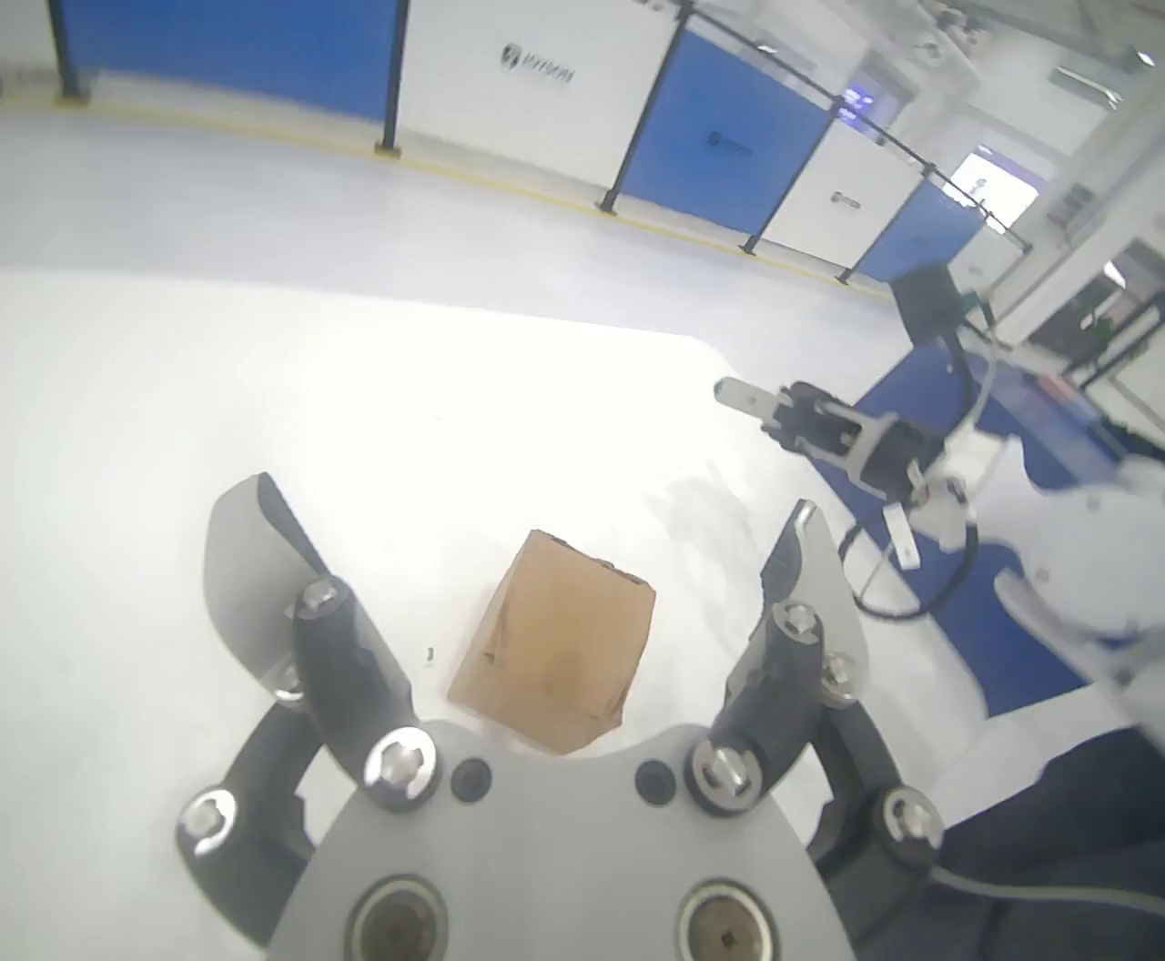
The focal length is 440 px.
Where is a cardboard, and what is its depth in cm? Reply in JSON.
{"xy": [560, 639], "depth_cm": 20.7}
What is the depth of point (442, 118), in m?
2.384
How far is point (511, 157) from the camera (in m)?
2.635
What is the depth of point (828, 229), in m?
3.696
